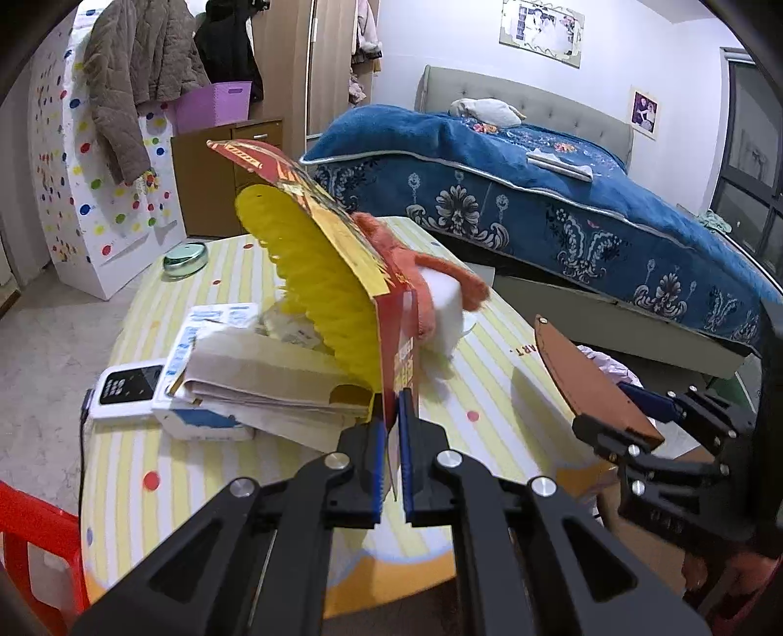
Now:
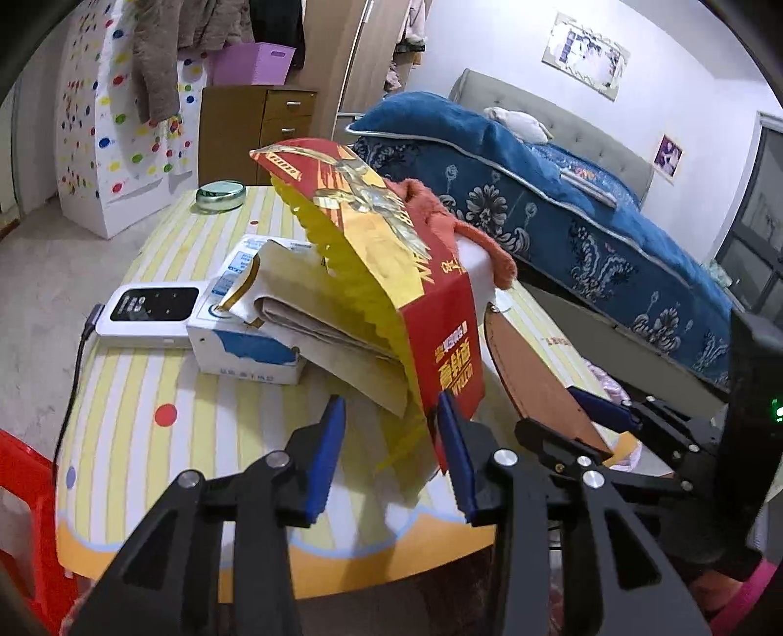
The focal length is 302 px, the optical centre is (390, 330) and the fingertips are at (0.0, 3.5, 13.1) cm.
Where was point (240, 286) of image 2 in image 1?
[184, 367]
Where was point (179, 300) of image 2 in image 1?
[151, 378]
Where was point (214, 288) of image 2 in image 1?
[169, 368]
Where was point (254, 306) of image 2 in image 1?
[187, 388]
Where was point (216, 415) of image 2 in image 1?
[188, 477]
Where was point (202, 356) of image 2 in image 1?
[171, 429]
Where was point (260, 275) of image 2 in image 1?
[192, 358]
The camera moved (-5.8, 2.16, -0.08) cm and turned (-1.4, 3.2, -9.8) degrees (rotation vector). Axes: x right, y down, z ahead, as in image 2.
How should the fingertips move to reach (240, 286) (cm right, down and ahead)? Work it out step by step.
Match in image 1: (184, 367)
Lens distortion: too large to triangulate
Depth by eye ≈ 14.2 cm
Right of the camera ≈ -7.8 cm
Down from the camera ≈ -2.3 cm
Offset = (right, down, depth) − fingertips = (-7.8, -2.3, 14.2) − (0.0, 3.5, 13.1) = (-7.8, -5.8, 1.1) cm
If I closed now, would that point be between the fingertips? no
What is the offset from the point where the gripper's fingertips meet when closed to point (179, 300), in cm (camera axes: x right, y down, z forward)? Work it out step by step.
Match in image 1: (151, 378)
Lens distortion: too large to triangulate
Depth by eye ≈ 17.2 cm
Right of the camera ≈ -14.7 cm
Down from the camera ≈ -2.1 cm
Offset = (right, down, depth) − fingertips = (-14.7, -2.1, 17.2) − (0.0, 3.5, 13.1) = (-14.7, -5.6, 4.1) cm
If I closed now, would that point be between the fingertips? no
